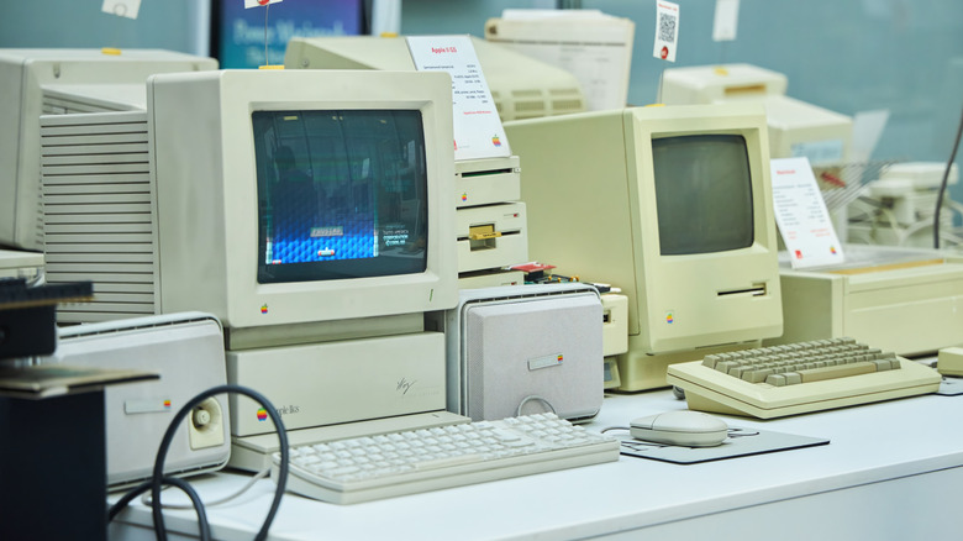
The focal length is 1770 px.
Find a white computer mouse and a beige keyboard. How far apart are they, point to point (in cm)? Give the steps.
White computer mouse: pixel (680, 429), depth ≈ 186.3 cm
Beige keyboard: pixel (442, 458), depth ≈ 171.4 cm
Gap in the image plane ≈ 24.9 cm
Depth gap = 186.3 − 171.4 = 14.9 cm
Total distance = √(gap in the image plane² + depth gap²) = √(24.9² + 14.9²) = 29.0 cm
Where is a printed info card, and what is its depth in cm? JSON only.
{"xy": [464, 95], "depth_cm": 216.5}
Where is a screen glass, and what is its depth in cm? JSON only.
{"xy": [340, 194], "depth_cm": 184.4}
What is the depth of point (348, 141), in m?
1.845
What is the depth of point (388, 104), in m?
1.857
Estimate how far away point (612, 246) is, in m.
2.200
